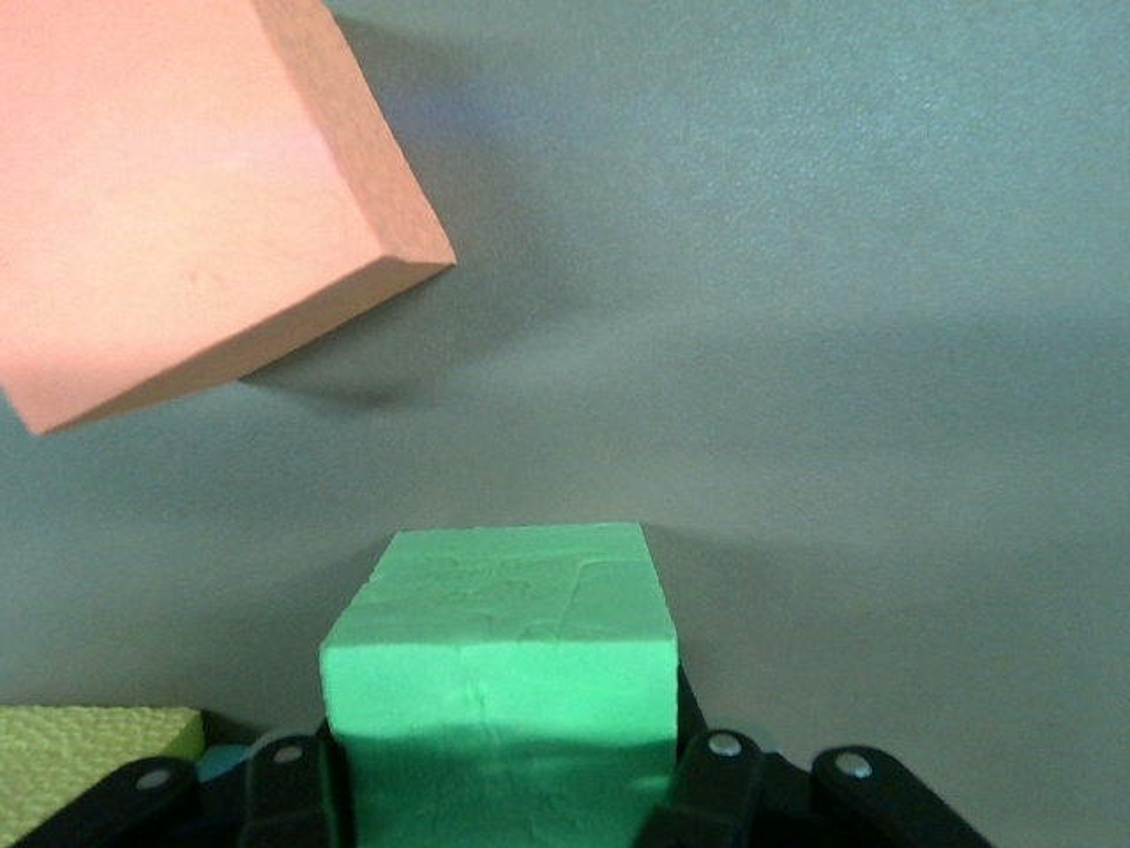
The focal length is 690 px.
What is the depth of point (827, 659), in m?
0.17
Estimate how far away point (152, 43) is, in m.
0.09
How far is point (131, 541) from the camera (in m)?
0.17
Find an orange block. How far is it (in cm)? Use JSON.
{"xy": [214, 202], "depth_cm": 9.5}
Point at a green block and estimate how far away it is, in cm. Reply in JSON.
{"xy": [500, 666], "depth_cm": 10.5}
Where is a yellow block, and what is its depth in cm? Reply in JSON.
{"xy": [57, 749], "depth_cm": 16.3}
